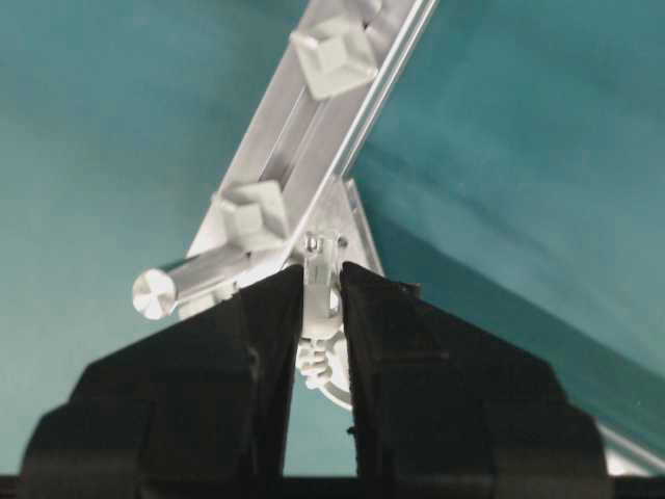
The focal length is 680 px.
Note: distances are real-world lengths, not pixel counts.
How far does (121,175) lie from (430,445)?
0.210 m

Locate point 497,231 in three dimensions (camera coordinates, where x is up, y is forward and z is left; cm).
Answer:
(0.9, 22.1, -5.5)

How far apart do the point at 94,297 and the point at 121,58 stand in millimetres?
92

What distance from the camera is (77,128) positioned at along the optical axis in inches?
10.12

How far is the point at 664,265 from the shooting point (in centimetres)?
21.0

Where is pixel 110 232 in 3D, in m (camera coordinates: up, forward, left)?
(0.010, 0.259, 0.083)

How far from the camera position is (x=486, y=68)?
0.215 meters

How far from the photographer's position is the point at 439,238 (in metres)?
0.226

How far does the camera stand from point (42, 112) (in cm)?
26.0

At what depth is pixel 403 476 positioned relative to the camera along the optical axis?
68mm

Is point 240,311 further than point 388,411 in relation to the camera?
Yes

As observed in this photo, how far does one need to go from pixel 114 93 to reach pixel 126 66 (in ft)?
0.036

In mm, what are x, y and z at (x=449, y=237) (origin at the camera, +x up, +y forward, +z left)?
(7, 225, -40)

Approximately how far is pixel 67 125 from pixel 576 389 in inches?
8.15

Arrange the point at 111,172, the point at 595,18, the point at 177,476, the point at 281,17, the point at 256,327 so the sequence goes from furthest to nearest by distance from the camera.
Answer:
1. the point at 111,172
2. the point at 281,17
3. the point at 595,18
4. the point at 256,327
5. the point at 177,476

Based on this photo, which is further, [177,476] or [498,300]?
[498,300]

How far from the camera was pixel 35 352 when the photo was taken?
27.4cm

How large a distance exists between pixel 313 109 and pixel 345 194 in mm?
27

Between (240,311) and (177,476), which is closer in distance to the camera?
(177,476)

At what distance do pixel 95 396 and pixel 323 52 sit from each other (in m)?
0.136

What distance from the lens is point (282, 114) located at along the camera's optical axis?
0.202m

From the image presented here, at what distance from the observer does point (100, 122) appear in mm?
254

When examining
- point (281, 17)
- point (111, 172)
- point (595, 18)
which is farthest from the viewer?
point (111, 172)
